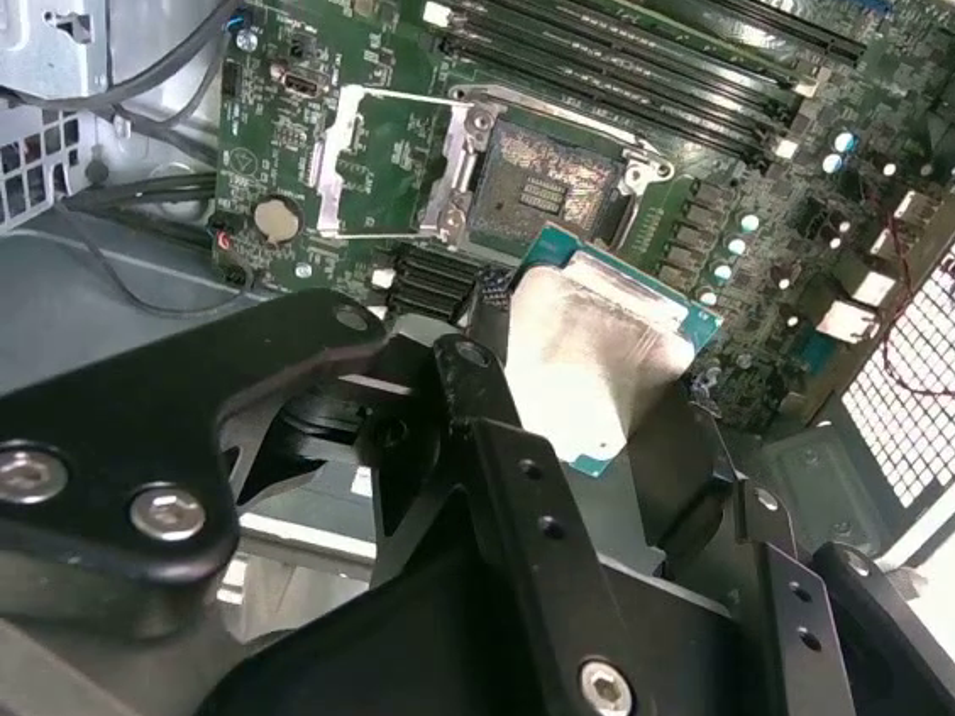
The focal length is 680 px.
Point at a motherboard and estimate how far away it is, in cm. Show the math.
Position in the image: (728, 139)
Edges: (215, 213), (888, 213)
Apparent size = 888 - 215 = 673 px
Physical size ~ 30.7 cm
Depth = focal length * physical size / apparent size = 680 * 30.7 / 673 = 31.0 cm
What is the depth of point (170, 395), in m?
0.07
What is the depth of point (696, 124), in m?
0.28
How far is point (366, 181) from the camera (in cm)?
30.3
